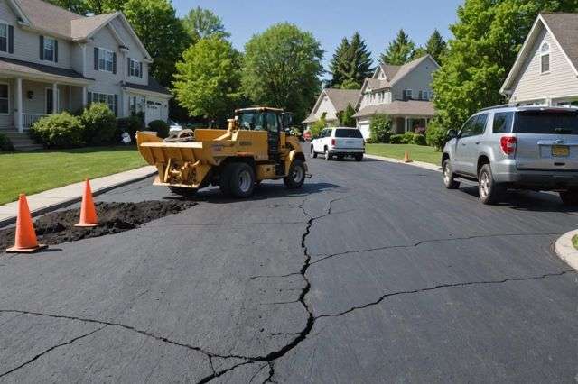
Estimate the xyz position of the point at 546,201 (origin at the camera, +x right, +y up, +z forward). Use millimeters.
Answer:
(5807, -214, 12781)

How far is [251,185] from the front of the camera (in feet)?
45.2

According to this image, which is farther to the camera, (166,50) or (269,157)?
(166,50)

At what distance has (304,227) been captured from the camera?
936 cm

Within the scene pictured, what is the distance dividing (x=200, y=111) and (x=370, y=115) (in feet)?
62.5

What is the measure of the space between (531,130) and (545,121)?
322mm

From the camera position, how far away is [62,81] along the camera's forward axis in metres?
32.3

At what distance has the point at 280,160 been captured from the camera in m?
15.3

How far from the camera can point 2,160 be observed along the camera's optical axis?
20.8 m

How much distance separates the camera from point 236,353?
13.6 feet

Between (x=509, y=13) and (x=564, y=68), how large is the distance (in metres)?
10.2

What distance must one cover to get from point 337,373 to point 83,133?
29247mm

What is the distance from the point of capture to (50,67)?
111 ft

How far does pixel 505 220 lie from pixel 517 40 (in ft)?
108

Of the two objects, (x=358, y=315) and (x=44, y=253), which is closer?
(x=358, y=315)

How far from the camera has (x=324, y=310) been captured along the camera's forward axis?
5.10 metres

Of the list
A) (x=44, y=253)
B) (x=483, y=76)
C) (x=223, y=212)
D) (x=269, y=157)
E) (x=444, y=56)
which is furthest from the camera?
(x=444, y=56)

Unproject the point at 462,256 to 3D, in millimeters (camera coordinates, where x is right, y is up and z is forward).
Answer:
(2199, -817, 7180)

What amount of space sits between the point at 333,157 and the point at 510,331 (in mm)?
28999

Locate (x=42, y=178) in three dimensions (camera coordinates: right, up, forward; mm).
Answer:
(-6782, 361, 15641)

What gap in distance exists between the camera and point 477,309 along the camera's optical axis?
512cm

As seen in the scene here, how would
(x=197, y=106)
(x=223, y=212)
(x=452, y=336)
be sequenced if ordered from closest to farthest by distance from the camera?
(x=452, y=336) → (x=223, y=212) → (x=197, y=106)

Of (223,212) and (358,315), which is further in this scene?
(223,212)
